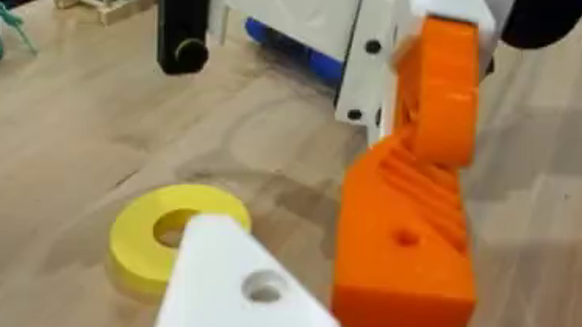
the surface at <133, 74> depth:
57.2 cm
the surface at <319, 176> z-depth:
44.7 cm
the surface at <130, 169> depth value:
45.2 cm
the surface at <61, 273> depth from viewpoint:
36.9 cm
range to the surface at <38, 183>:
43.8 cm
3D distance between the surface at <215, 141> and the surface at <130, 169>:
7.1 cm
3D dist the surface at <38, 183> to the surface at <61, 273>:
9.7 cm
